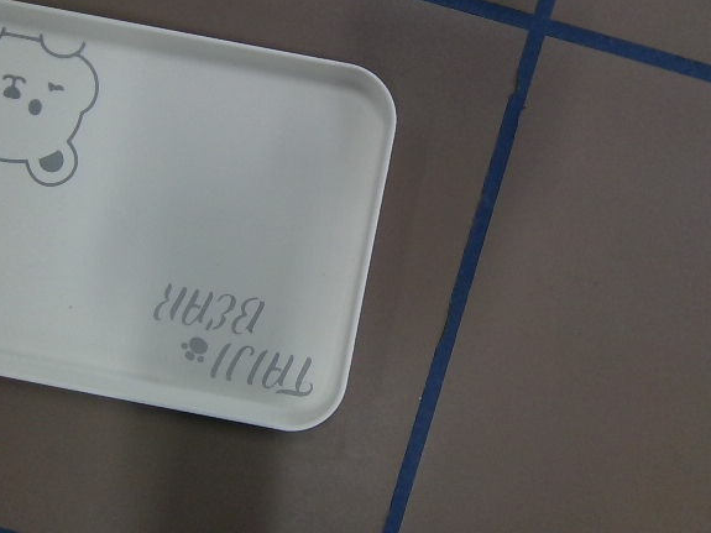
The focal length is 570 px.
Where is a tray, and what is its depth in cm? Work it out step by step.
Position in the image: (165, 199)
Edges: (109, 395), (177, 32)
Span in the image = √((177 - 109)² + (395 - 32)²) = 369 px
Actual span ≈ 22.6 cm
Depth = focal length · actual span / span in the image = 570 · 22.6 / 369 = 34.9 cm
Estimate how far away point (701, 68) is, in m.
0.352
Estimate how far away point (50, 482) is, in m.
0.357
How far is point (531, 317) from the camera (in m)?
0.355
